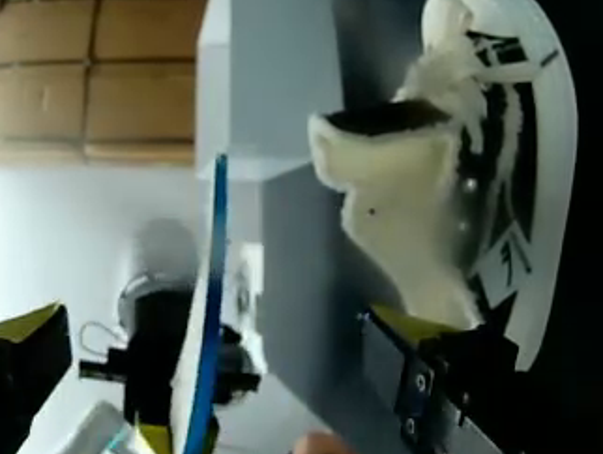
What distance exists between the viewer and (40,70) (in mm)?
1285

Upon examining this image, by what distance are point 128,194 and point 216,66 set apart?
932 mm

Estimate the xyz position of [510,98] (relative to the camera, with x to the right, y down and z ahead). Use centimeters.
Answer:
(10.7, -5.8, 17.1)

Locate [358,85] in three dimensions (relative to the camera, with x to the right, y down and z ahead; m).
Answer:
(0.068, -0.155, 0.425)

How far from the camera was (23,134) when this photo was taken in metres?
1.264

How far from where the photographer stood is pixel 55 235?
1.399 metres

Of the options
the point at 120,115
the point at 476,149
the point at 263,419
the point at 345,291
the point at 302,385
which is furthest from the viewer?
the point at 263,419

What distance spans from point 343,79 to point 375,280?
0.777 ft

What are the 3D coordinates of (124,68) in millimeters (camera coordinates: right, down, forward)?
(-701, -636, 1392)

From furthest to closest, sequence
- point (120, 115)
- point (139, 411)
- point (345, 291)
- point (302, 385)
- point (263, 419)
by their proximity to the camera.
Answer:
1. point (263, 419)
2. point (120, 115)
3. point (302, 385)
4. point (345, 291)
5. point (139, 411)

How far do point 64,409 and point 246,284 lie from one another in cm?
97.6

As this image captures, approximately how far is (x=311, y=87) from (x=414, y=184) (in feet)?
0.829

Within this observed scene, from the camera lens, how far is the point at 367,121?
0.580ft

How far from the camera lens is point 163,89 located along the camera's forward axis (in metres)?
1.434

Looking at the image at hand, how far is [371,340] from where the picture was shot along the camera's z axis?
0.361 feet

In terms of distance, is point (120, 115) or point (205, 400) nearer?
point (205, 400)

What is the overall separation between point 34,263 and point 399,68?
1592 mm

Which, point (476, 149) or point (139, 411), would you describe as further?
point (139, 411)

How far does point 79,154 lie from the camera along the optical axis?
4.400 feet

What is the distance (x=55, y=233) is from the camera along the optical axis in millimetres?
1399

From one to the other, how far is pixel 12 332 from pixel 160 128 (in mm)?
1491

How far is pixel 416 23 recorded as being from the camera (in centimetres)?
31.2

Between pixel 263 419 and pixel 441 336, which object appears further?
pixel 263 419
